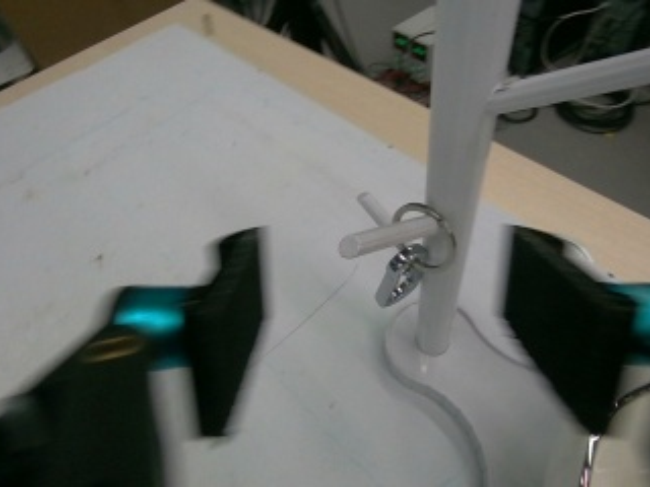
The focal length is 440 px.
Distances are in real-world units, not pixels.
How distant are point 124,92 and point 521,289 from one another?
523 millimetres

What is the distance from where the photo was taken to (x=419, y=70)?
1514 mm

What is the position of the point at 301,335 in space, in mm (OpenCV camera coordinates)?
(-15, 61, 293)

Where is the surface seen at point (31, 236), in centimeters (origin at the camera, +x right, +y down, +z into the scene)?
(-25.3, -0.6, 38.7)

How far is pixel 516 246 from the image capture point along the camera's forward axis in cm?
9.4

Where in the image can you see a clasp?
(413, 250)

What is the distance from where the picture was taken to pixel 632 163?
1.253 m

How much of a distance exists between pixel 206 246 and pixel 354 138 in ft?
0.531

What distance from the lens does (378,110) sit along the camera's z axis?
43.8cm

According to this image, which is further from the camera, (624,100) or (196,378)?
(624,100)

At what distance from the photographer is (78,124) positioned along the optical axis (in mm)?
477

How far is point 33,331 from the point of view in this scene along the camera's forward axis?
12.90 inches

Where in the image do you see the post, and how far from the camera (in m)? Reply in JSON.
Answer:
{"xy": [453, 173], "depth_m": 0.146}

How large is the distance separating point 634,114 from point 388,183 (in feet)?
4.636

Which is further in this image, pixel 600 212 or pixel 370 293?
pixel 600 212

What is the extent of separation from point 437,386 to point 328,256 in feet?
0.404

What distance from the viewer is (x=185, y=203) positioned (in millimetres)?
382

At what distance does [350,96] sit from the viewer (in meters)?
0.461

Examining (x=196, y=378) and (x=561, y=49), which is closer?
(x=196, y=378)
